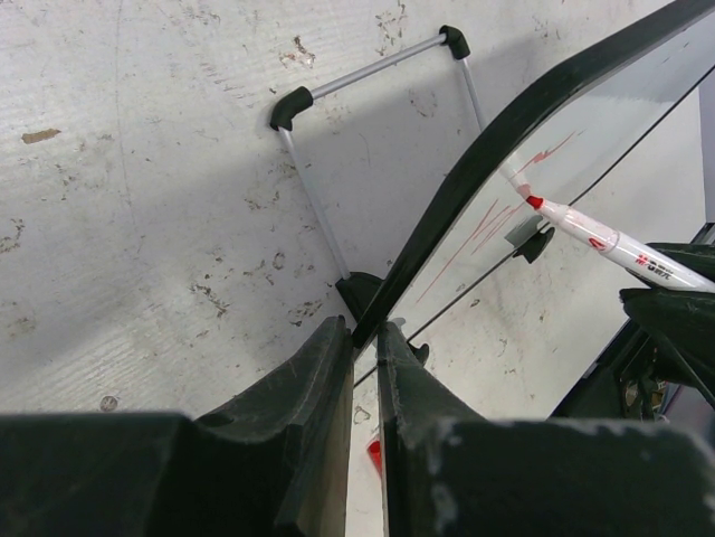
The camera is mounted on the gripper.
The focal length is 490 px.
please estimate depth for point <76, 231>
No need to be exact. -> 19 centimetres.
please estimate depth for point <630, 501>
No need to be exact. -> 3 centimetres.
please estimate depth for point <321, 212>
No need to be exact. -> 26 centimetres.
